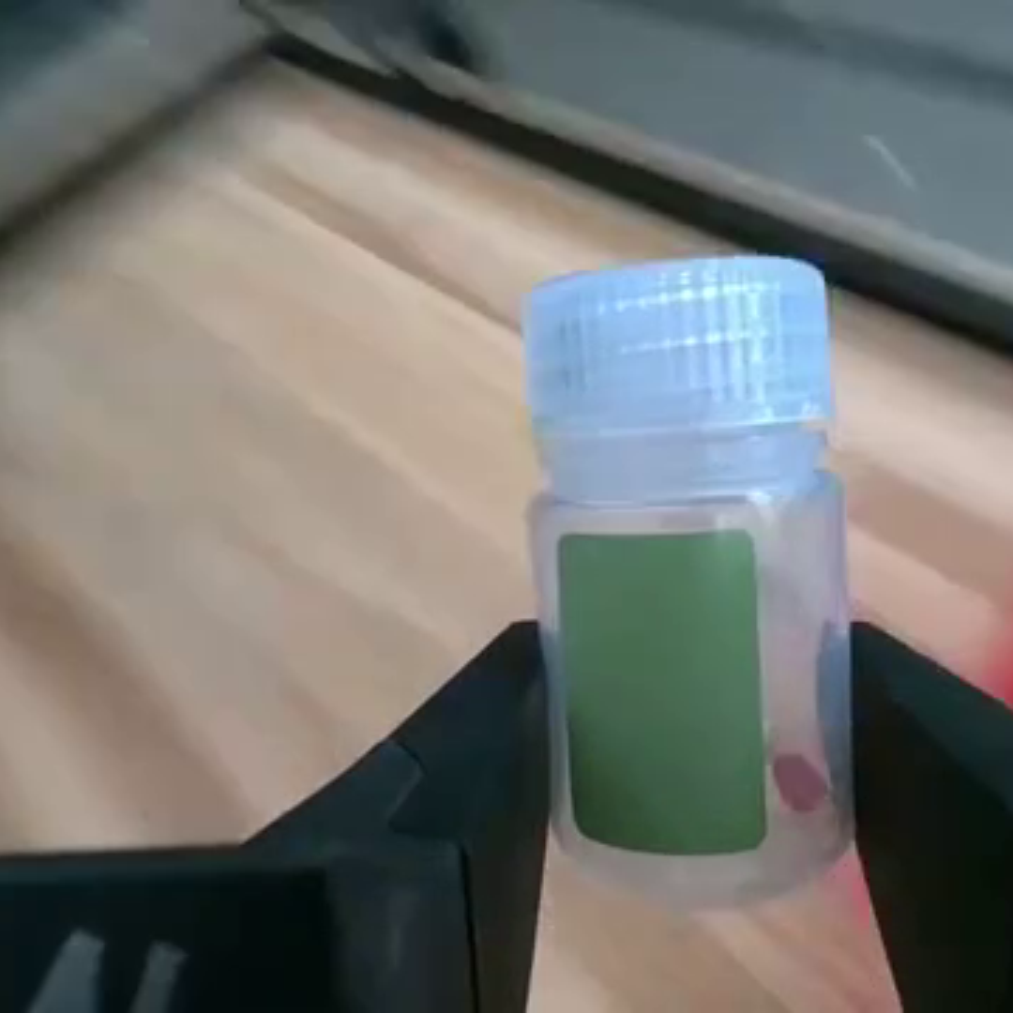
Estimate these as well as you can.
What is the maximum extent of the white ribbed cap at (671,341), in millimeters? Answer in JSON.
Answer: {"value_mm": 31}
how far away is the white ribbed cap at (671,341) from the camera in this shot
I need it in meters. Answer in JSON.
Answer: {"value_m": 0.086}
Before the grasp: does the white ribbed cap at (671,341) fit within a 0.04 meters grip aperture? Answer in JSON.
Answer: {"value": true}
